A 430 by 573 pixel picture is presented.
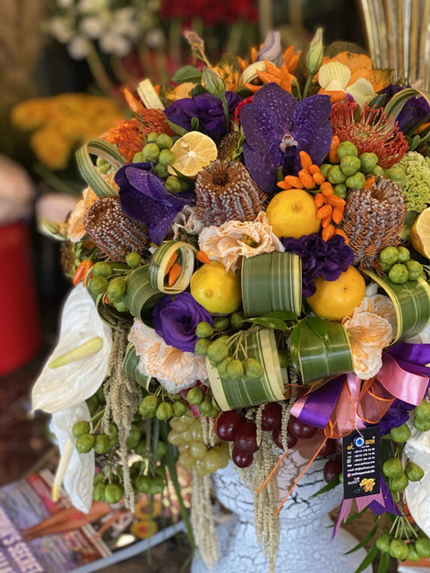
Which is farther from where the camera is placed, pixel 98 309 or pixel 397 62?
pixel 397 62

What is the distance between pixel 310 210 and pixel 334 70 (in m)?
0.22

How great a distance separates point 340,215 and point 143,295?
22 centimetres

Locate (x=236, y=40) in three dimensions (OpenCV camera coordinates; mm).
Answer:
(79, -918, 2352)

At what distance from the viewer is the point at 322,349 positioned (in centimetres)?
63

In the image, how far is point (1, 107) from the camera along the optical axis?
242cm

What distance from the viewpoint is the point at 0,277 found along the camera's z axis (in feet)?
6.91

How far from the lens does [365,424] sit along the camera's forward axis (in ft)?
2.33

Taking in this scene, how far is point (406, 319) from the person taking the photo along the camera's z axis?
0.65 meters

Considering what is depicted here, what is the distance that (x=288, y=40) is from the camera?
2.37m

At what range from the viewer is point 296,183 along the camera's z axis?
2.18ft

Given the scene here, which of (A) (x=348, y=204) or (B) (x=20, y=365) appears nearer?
(A) (x=348, y=204)

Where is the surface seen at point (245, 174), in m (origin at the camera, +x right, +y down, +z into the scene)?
(0.03, -0.12, 0.66)

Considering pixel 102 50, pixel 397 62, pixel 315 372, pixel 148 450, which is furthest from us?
pixel 102 50

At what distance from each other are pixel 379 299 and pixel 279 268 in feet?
0.44

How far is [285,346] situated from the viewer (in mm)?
697

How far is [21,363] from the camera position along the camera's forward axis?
2.25m

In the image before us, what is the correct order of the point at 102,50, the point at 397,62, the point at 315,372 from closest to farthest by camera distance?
1. the point at 315,372
2. the point at 397,62
3. the point at 102,50

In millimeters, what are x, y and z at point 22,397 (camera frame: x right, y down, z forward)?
(-617, 358, 2021)

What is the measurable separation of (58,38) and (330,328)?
2259 mm

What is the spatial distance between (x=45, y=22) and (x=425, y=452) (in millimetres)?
2453

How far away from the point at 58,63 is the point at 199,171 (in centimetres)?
243

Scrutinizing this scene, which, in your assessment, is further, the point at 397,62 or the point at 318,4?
the point at 318,4
